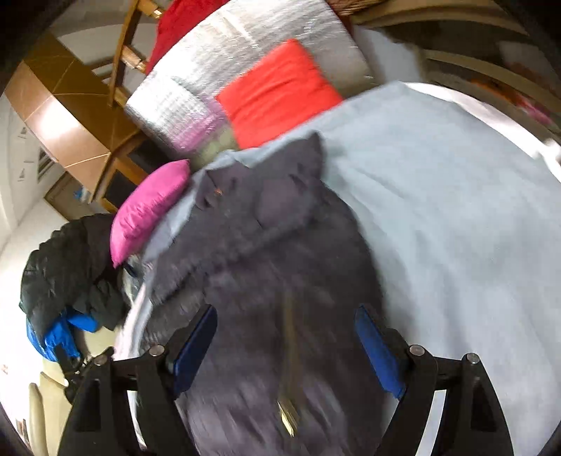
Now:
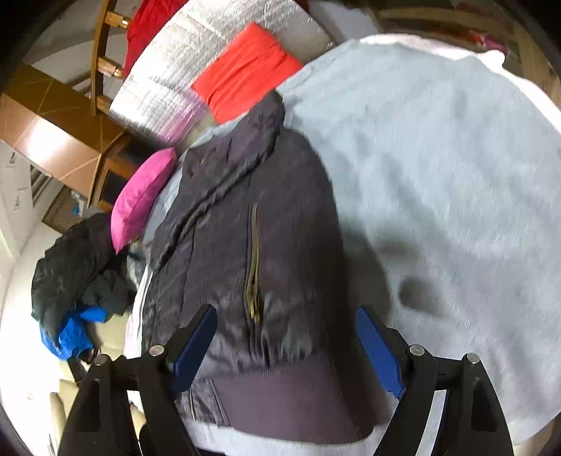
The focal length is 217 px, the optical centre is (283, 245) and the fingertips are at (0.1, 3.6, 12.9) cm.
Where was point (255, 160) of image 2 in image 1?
[292, 230]
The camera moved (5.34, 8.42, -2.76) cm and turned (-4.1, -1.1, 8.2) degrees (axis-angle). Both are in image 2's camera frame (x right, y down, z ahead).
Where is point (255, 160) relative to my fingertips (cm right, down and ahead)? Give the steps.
Match in image 1: (292, 230)
Lens distortion: too large to triangulate
Depth by eye: about 31.7 cm
Right of the camera: about -4.5 cm
Down from the camera: about -13.3 cm
From the fingertips = (right, down, depth) - fingertips = (-4.5, -13.3, 31.7) - (0.1, 3.6, 12.9) = (-4.6, -16.9, 18.8) cm
Between the fingers? no
